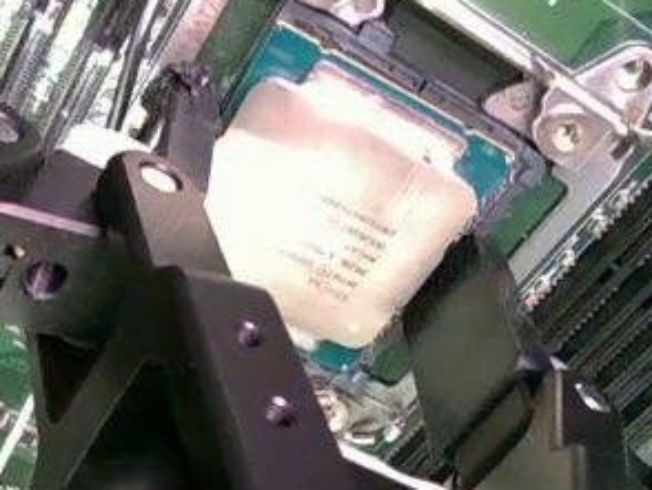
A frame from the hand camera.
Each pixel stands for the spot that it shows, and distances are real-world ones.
How far is it from point 262,98 over to point 435,43? 2.9 cm.
Report the depth value at point 111,238. 10.3 cm.
distance camera point 262,98 13.8 cm.
What distance is point 182,171 from the camera at? 11.3 cm.
the depth at point 422,120? 14.3 cm.
